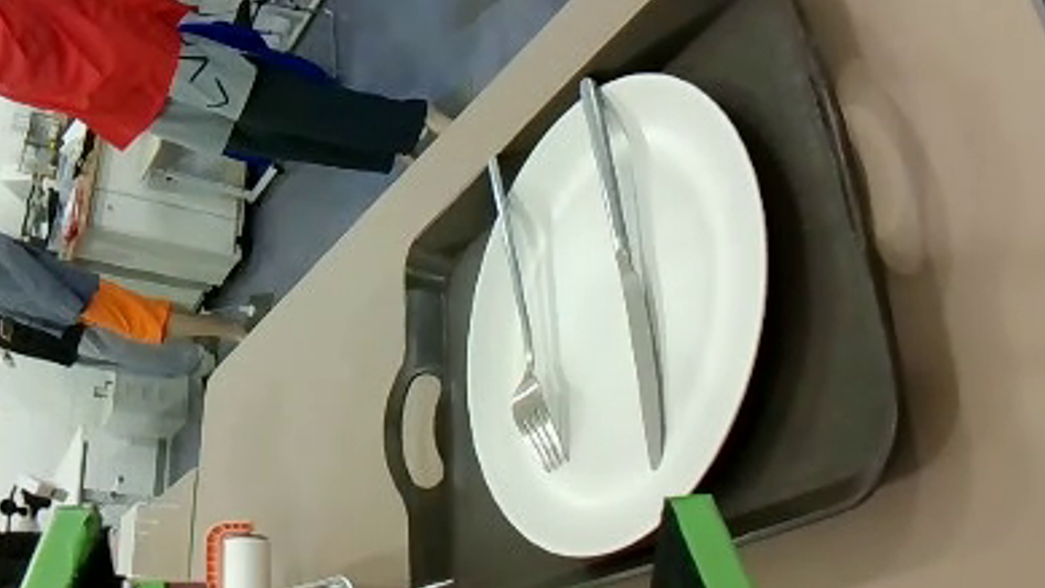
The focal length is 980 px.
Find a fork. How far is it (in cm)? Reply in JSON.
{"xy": [535, 420], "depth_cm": 54.3}
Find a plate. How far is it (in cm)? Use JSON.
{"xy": [689, 186], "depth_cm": 46.6}
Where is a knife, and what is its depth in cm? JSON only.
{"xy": [643, 331], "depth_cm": 47.6}
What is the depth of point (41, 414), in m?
5.229
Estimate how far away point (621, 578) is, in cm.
46.0
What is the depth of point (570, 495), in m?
0.506
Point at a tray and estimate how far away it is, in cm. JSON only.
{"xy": [809, 447], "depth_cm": 37.8}
